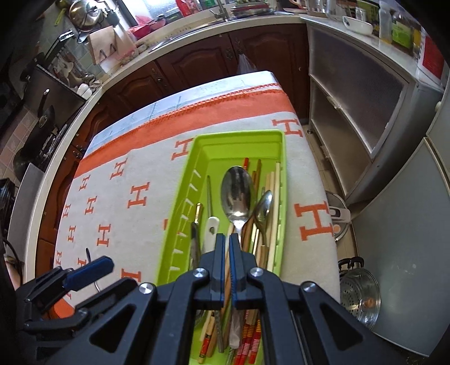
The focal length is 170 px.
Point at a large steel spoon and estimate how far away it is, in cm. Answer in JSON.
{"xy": [238, 193], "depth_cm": 18.3}
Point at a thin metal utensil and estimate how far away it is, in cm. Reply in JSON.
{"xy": [88, 254], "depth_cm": 25.2}
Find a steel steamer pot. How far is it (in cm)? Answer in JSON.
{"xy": [357, 292], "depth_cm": 41.7}
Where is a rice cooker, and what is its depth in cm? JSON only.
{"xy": [337, 213], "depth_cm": 60.2}
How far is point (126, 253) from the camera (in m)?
0.227
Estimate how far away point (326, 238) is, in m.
0.163
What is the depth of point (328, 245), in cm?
15.9
